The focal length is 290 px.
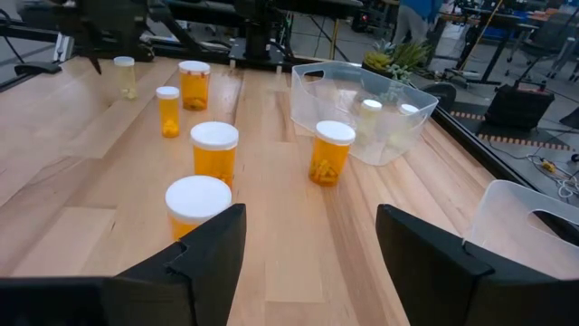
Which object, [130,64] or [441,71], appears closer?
[130,64]

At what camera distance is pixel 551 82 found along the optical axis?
3.626m

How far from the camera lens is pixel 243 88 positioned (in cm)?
58.4

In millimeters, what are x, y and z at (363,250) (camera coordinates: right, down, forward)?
(72, 83, 283)

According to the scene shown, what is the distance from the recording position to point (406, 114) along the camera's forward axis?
385mm

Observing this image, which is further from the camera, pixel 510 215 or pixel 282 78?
pixel 282 78

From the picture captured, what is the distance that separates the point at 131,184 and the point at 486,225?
1.231 feet

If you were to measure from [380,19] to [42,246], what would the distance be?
4111 mm

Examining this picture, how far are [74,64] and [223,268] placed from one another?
662 millimetres

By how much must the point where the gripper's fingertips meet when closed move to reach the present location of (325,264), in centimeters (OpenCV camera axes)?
(2.2, 7.2, 15.4)

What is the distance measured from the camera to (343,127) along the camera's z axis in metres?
0.345

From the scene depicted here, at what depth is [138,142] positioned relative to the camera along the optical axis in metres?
0.378

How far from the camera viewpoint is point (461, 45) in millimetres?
3518

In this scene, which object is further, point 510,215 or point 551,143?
point 551,143

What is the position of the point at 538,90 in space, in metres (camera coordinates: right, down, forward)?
(2.122, -0.634, 2.459)

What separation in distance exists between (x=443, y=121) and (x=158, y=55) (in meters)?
0.629

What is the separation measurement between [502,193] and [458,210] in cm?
9.6

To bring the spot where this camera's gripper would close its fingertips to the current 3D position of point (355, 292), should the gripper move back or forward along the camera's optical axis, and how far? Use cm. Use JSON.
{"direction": "forward", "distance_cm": 13.6}

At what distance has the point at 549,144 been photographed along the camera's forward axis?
236.0 cm

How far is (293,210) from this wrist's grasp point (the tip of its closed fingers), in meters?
0.209

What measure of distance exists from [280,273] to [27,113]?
0.408 m

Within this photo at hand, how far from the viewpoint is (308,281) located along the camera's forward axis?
0.247m

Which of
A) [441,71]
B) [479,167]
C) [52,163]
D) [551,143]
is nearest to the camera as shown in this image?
[52,163]

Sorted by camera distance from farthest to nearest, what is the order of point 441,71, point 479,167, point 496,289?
point 441,71
point 479,167
point 496,289

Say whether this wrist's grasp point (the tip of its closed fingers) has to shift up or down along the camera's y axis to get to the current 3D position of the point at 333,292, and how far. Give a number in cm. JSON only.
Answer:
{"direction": "down", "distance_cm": 8.7}

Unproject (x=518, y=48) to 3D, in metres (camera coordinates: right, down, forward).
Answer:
(2.749, -1.389, 3.461)

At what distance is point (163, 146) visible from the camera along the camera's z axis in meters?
0.379
